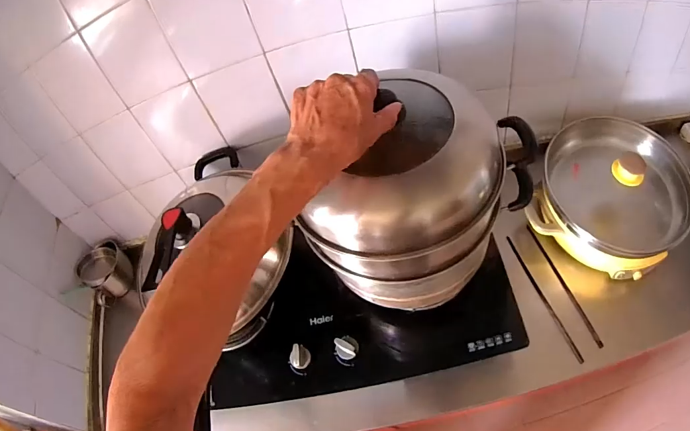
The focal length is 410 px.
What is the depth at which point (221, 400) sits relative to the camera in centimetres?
67.7

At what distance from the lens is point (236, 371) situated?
0.682 meters

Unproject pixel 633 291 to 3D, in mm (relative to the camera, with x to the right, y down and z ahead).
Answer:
(616, 164, 706)

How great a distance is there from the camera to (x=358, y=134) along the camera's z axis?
0.383 metres

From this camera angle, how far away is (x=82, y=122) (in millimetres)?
695

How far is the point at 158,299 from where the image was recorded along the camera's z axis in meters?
0.288

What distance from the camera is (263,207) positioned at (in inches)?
13.10

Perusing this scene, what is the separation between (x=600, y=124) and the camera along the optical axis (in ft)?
2.318

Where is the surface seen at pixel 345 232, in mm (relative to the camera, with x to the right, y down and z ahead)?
(1, 22, 523)

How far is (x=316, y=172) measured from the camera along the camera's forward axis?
0.354m

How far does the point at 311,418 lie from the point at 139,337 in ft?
2.101

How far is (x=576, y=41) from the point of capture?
67.0 centimetres

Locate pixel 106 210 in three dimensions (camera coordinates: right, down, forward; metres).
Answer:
(-0.603, -0.021, 0.890)
